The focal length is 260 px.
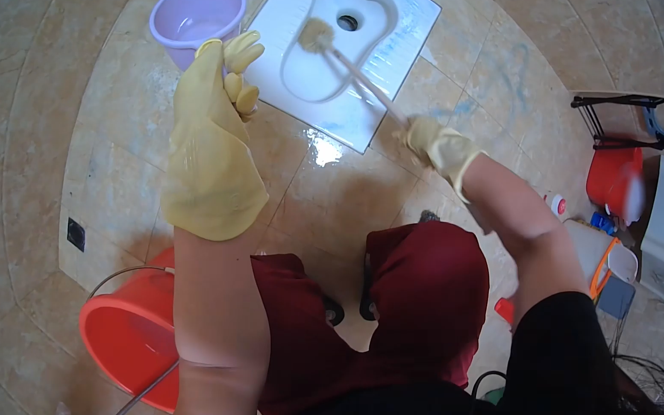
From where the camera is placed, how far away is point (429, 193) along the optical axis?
724mm

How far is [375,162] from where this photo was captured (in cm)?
68.0

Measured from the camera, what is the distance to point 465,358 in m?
0.325

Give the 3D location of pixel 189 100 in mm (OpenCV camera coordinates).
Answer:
(-117, -88, 181)

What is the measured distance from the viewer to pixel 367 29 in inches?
26.64

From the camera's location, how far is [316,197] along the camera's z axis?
674mm

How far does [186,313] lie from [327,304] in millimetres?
571

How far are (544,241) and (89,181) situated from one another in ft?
3.461

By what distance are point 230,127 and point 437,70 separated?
0.650 meters

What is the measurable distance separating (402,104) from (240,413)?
0.708 m

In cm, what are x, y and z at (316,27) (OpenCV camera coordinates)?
(-3.7, -48.8, 59.3)

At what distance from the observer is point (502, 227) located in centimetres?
30.3

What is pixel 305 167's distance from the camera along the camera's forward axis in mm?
652

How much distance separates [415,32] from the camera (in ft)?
1.926

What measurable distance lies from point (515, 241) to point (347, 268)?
512 millimetres

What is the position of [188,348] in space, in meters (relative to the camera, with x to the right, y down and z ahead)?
(-0.144, 0.145, 0.211)

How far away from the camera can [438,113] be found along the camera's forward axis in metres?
0.660
